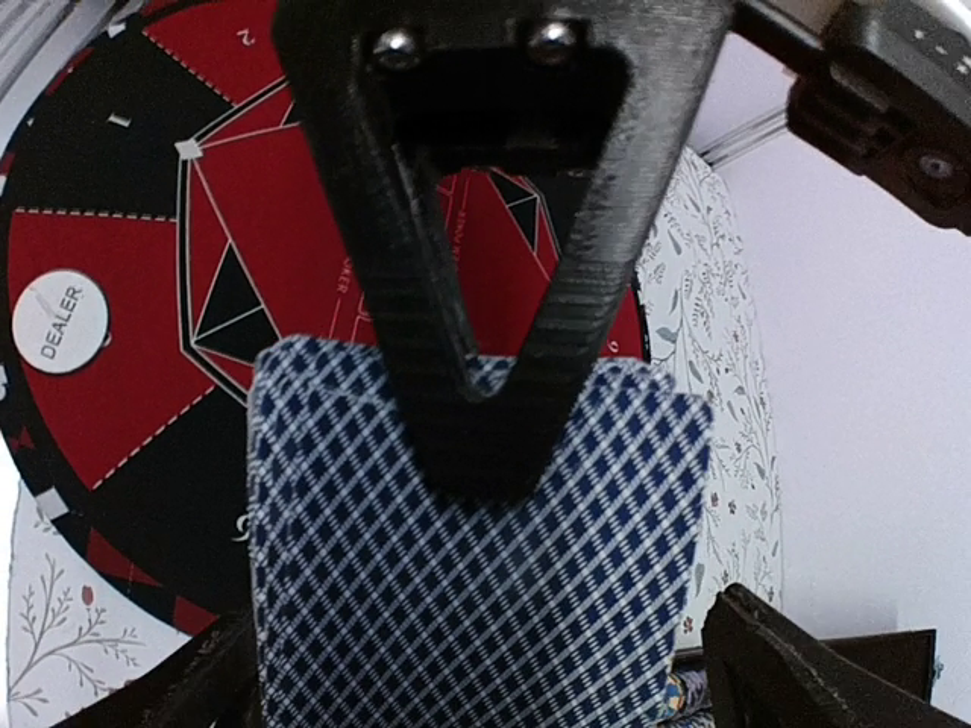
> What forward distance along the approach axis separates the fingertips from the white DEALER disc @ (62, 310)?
~10.5 centimetres.
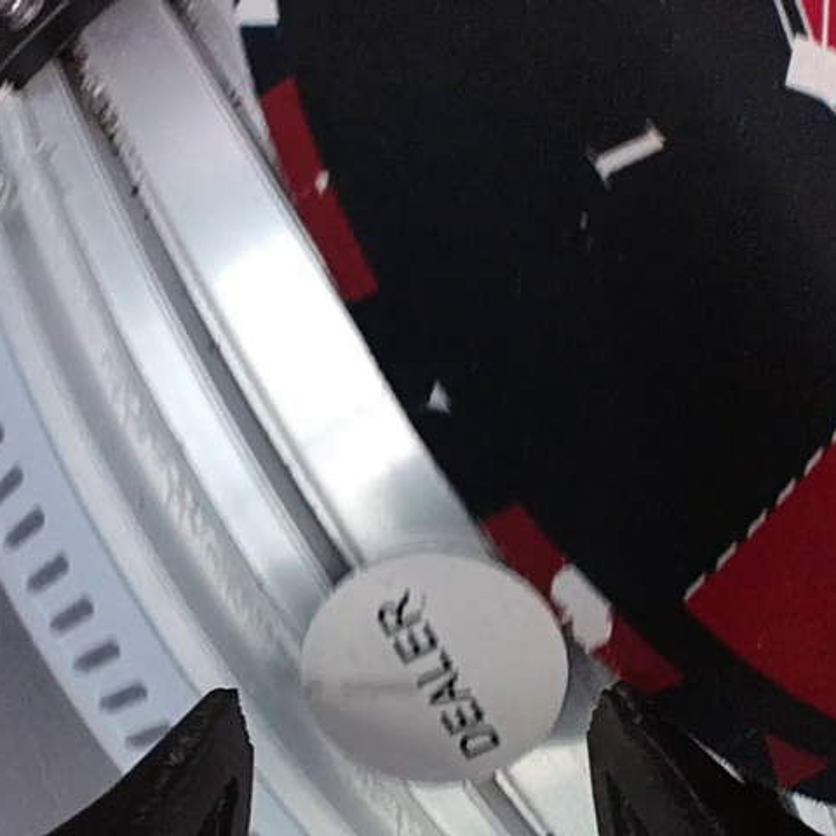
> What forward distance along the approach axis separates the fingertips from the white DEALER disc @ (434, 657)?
~1.0 centimetres.
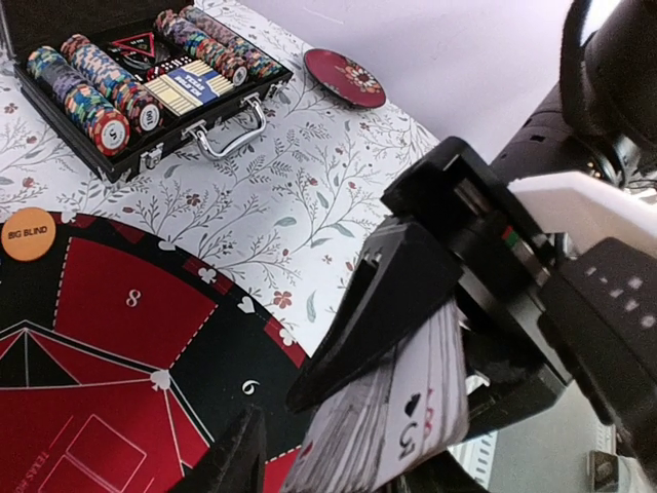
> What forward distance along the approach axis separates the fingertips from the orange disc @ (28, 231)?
~12.7 centimetres.
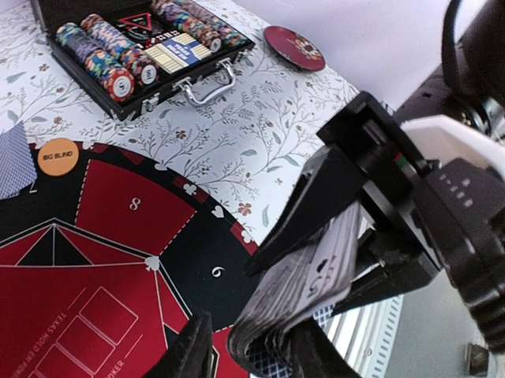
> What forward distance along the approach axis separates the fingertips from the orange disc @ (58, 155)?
~16.8 centimetres.
